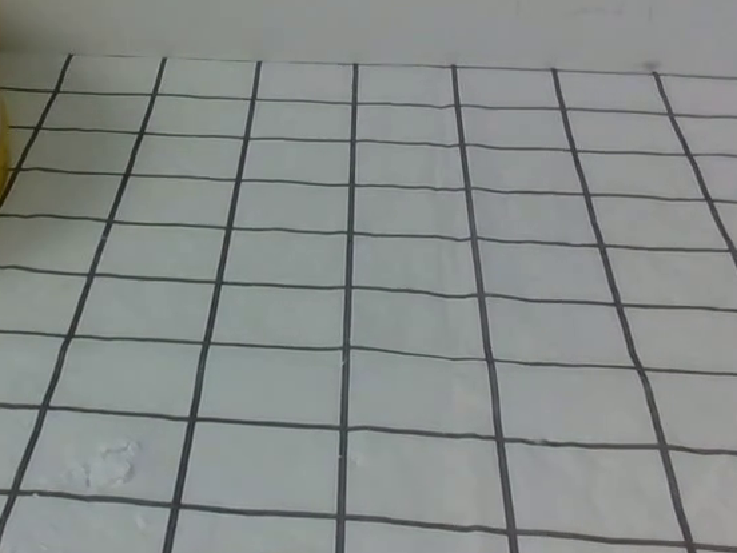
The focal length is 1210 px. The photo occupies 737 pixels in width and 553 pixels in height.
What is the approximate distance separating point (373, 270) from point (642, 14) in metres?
0.23

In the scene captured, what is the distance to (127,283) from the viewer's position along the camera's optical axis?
16.65 inches

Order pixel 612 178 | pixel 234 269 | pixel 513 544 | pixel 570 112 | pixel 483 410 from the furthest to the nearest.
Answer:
pixel 570 112 → pixel 612 178 → pixel 234 269 → pixel 483 410 → pixel 513 544

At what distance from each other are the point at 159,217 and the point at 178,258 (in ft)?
0.10

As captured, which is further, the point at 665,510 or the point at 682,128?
the point at 682,128

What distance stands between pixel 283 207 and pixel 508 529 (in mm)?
186

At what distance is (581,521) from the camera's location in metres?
0.33

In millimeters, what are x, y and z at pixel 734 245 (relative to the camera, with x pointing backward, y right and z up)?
(-459, 130, 11)

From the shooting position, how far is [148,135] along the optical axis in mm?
523

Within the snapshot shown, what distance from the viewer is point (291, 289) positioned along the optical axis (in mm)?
424

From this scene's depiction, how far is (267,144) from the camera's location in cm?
51.8

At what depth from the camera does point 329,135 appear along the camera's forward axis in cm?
52.7

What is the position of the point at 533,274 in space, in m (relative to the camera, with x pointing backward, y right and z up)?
(-0.439, 0.057, 0.000)

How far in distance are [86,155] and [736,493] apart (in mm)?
293

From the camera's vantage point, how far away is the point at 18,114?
538mm

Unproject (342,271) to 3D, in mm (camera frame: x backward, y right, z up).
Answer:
(-436, -9, 2)

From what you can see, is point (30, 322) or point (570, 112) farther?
point (570, 112)

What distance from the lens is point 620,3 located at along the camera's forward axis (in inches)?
22.93

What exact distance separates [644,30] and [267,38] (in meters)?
0.17

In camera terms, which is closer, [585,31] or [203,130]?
[203,130]

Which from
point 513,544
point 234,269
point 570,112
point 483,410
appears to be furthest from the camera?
point 570,112

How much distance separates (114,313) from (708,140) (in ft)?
0.87

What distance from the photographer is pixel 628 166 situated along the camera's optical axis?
509mm
